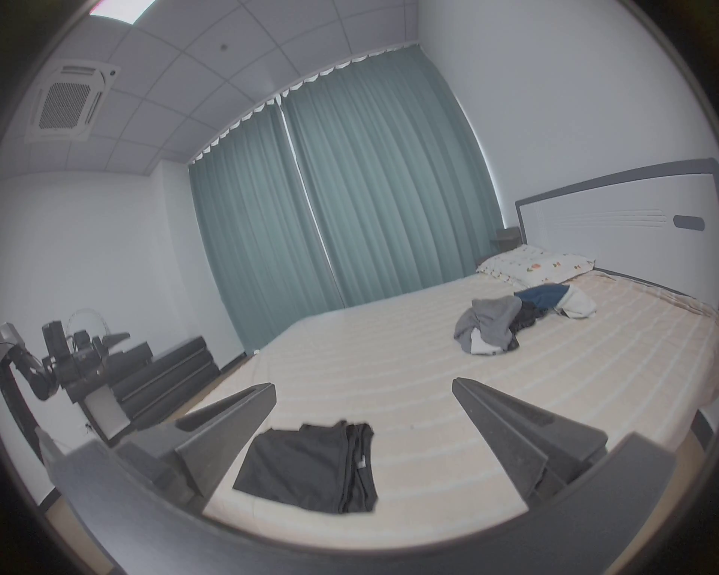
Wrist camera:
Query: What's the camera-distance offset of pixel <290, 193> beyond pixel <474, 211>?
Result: 0.26 m
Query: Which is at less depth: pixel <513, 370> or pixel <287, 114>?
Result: Pixel <513, 370>
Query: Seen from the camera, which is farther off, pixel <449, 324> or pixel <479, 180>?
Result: Pixel <479, 180>
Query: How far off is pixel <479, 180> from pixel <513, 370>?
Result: 1.70 m
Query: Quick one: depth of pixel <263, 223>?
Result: 1.91 m
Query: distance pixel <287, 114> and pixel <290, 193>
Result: 0.94 m
